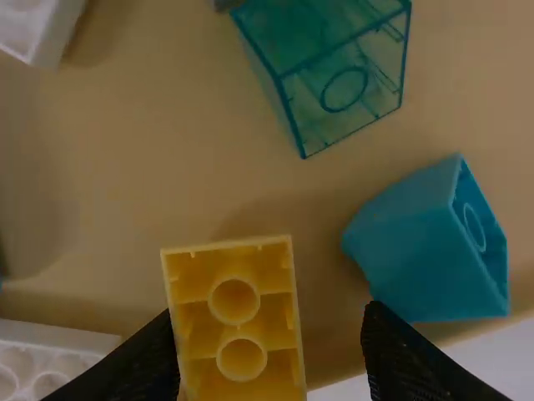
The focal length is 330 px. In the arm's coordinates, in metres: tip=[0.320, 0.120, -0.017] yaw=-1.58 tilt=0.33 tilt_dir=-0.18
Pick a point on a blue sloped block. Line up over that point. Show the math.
Blue sloped block: at (417, 242)
Going straight down, the gripper lands at: (275, 321)
Error right in the image ≈ 0.033 m
Error up in the image ≈ 0.026 m
Image right, in the arm's axes = (cos(yaw), sin(yaw)) = (cos(-1.58), sin(-1.58)) = (-0.009, -1.000)
Image up, in the arm's axes = (-sin(yaw), cos(yaw)) = (1.000, -0.009)
Move = error right × image right + error up × image up = 0.033 × (-0.009, -1.000) + 0.026 × (1.000, -0.009) = (0.026, -0.033) m
New position = tip + move = (0.320, 0.120) + (0.026, -0.033) = (0.346, 0.087) m
Length of the move = √(0.026² + (-0.033)²) = 0.042 m
Already lined up (within 0.02 m)? 0.042 ≥ 0.02, so no
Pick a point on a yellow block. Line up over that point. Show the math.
Yellow block: at (234, 302)
Going straight down, the gripper lands at: (275, 321)
Error right in the image ≈ -0.011 m
Error up in the image ≈ 0.011 m
Image right, in the arm's axes = (cos(yaw), sin(yaw)) = (cos(-1.58), sin(-1.58)) = (-0.009, -1.000)
Image up, in the arm's axes = (-sin(yaw), cos(yaw)) = (1.000, -0.009)
Move = error right × image right + error up × image up = -0.011 × (-0.009, -1.000) + 0.011 × (1.000, -0.009) = (0.011, 0.011) m
New position = tip + move = (0.320, 0.120) + (0.011, 0.011) = (0.331, 0.131) m
Length of the move = √(0.011² + 0.011²) = 0.016 m
Already lined up (within 0.02 m)? 0.016 < 0.02, so yes
